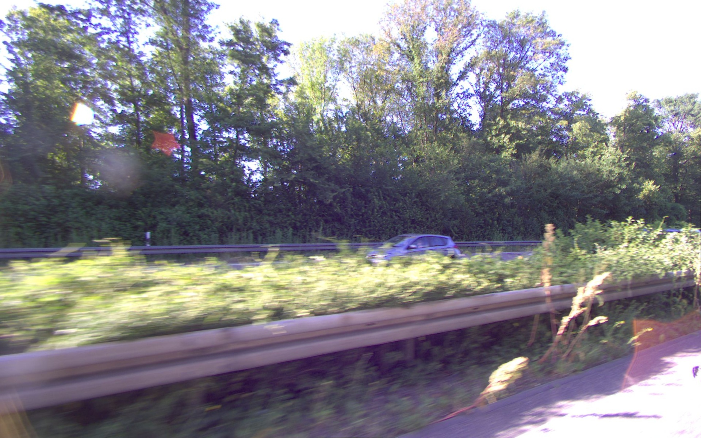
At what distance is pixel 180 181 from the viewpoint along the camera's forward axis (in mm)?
20413

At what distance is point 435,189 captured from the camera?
2972cm

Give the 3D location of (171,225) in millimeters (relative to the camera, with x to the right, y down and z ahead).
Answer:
(-8453, 151, 16728)

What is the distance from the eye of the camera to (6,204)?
13.9 meters

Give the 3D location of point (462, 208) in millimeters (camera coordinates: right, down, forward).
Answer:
(9164, -1062, 30197)

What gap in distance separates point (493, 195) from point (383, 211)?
10294 mm

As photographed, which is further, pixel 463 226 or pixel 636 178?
pixel 636 178

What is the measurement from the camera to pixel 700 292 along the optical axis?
6.06 meters

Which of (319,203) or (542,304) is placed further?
(319,203)

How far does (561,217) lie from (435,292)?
36073 millimetres

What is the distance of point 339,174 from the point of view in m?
22.3

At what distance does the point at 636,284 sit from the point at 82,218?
1853 centimetres

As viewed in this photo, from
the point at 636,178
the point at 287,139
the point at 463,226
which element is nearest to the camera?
the point at 287,139

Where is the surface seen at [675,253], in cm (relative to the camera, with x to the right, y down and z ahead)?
(588, 56, 655)

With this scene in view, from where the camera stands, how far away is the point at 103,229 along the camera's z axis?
50.5 ft

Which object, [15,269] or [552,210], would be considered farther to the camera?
[552,210]

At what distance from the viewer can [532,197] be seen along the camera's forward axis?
3234 cm

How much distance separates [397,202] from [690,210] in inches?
2335

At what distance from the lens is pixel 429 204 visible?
87.5ft

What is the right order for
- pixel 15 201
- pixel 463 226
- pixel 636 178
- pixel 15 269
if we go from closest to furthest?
pixel 15 269 → pixel 15 201 → pixel 463 226 → pixel 636 178

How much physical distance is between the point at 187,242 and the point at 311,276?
13893mm

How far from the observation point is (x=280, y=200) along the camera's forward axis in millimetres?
20194

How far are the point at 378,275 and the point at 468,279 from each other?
1019mm
